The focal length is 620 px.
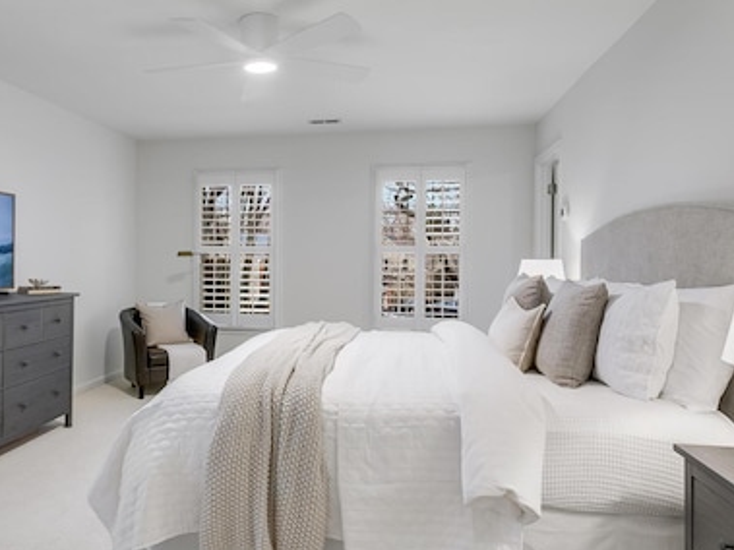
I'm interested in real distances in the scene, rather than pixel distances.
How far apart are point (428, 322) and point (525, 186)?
1.57 m

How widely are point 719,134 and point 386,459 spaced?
6.18ft

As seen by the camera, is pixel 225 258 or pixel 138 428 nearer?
pixel 138 428

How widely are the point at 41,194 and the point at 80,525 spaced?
2968mm

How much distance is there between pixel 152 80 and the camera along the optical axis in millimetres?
4297

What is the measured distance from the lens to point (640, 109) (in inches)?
139

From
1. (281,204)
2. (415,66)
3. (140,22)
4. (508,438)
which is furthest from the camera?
(281,204)

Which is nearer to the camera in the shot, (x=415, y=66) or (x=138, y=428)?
(x=138, y=428)

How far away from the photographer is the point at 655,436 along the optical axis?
2.17 metres

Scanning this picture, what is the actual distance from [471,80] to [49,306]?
336cm

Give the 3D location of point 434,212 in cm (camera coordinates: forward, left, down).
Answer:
(628, -64, -62)

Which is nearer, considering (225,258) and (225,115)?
(225,115)

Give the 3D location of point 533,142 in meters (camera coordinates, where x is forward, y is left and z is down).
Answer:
(6.10, -1.52, -1.24)

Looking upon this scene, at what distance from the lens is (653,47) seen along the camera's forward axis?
334 cm

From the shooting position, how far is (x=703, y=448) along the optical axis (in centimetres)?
193

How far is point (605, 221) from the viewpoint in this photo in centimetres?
404

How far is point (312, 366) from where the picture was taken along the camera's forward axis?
254 cm

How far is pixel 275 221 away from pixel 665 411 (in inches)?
183

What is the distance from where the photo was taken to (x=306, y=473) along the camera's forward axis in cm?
209

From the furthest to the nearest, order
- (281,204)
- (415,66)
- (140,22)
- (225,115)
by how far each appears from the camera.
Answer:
(281,204) > (225,115) > (415,66) > (140,22)

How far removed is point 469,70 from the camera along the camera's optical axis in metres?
4.33

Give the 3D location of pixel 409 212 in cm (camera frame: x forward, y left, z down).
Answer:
(631, -39, -63)

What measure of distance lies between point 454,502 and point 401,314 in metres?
4.24
